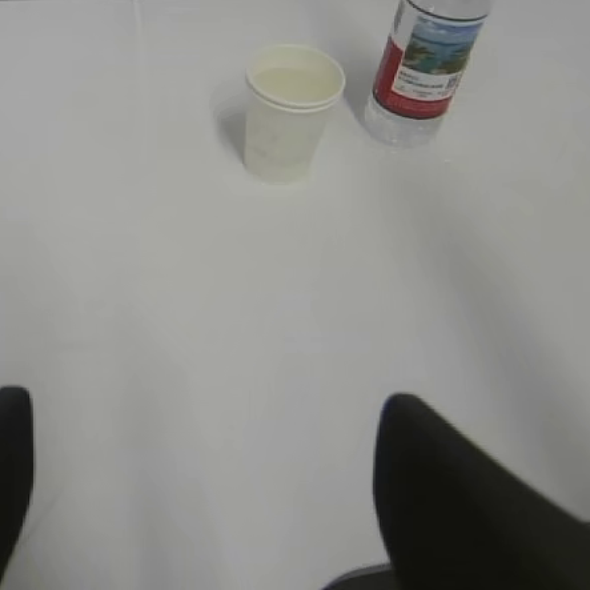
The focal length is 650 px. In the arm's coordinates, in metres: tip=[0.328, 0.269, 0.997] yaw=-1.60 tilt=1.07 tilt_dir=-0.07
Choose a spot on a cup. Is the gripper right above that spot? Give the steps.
Cup: at (296, 83)
Going straight down, the gripper lands: below the picture
Gap right in the picture ≈ 0.078 m
Gap up in the picture ≈ 0.345 m
Picture right, in the arm's axes = (cos(yaw), sin(yaw)) = (cos(-1.60), sin(-1.60)) = (-0.029, -1.000)
Picture up, in the arm's axes = (-sin(yaw), cos(yaw)) = (1.000, -0.029)
Move = gap right * picture right + gap up * picture up = 0.078 * (-0.029, -1.000) + 0.345 * (1.000, -0.029) = (0.343, -0.088) m
Goal = tip + move = (0.328, 0.269) + (0.343, -0.088) = (0.671, 0.181) m
Distance to move = sqrt(0.343^2 + (-0.088)^2) = 0.354 m
Lined up (within 0.02 m)? 0.354 >= 0.02, so no
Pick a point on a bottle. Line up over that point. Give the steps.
Bottle: at (444, 9)
Going straight down, the gripper lands: below the picture
Gap right in the picture ≈ 0.171 m
Gap up in the picture ≈ 0.365 m
Picture right, in the arm's axes = (cos(yaw), sin(yaw)) = (cos(-1.60), sin(-1.60)) = (-0.029, -1.000)
Picture up, in the arm's axes = (-sin(yaw), cos(yaw)) = (1.000, -0.029)
Move = gap right * picture right + gap up * picture up = 0.171 * (-0.029, -1.000) + 0.365 * (1.000, -0.029) = (0.360, -0.182) m
Goal = tip + move = (0.328, 0.269) + (0.360, -0.182) = (0.688, 0.087) m
Distance to move = sqrt(0.360^2 + (-0.182)^2) = 0.403 m
Lined up before the move (within 0.02 m)? 0.403 >= 0.02, so no
